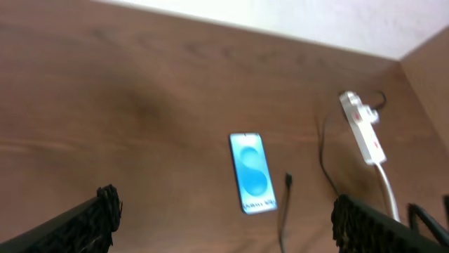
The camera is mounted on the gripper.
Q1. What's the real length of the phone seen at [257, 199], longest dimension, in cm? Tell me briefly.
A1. Somewhere around 16.0 cm.

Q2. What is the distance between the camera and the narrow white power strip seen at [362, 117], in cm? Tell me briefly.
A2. It's about 59.0 cm away.

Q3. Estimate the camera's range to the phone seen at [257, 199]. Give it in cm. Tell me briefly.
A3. Roughly 44.3 cm.

